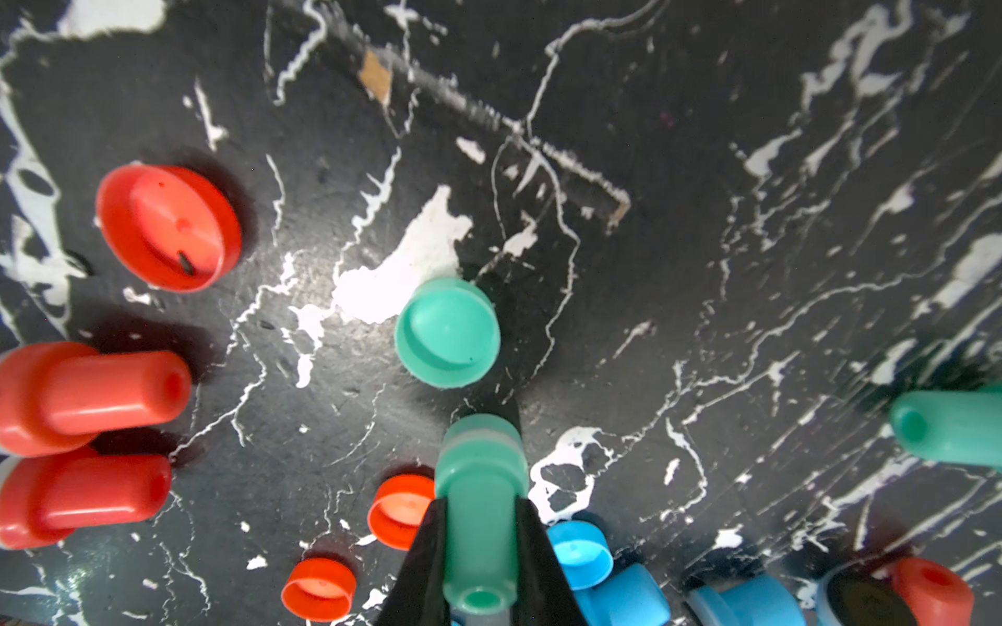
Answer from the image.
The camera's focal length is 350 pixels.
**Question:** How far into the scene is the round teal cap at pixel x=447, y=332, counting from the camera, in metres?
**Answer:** 0.092 m

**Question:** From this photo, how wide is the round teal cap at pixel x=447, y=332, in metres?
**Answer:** 0.026 m

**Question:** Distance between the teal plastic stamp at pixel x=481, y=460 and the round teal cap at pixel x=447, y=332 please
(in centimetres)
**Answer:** 3.2 cm

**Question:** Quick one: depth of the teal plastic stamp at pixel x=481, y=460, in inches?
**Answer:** 3.6 in

